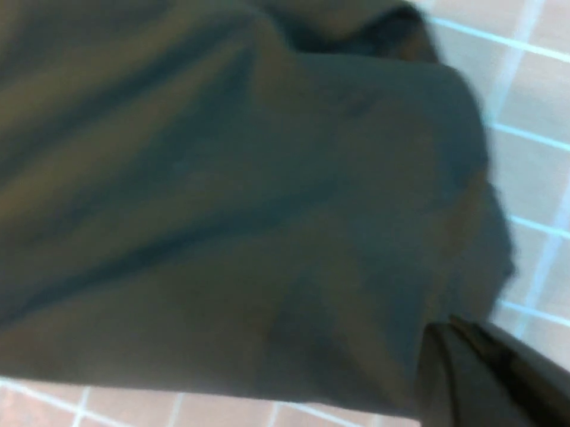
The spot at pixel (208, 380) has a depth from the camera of 26.1 centimeters.
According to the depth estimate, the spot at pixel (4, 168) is 27.4 centimeters from the camera.
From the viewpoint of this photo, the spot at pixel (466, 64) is 25.9 centimeters away.
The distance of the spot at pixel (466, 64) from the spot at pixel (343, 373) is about 15.7 centimeters.
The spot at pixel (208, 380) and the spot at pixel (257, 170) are 10.6 centimeters apart.
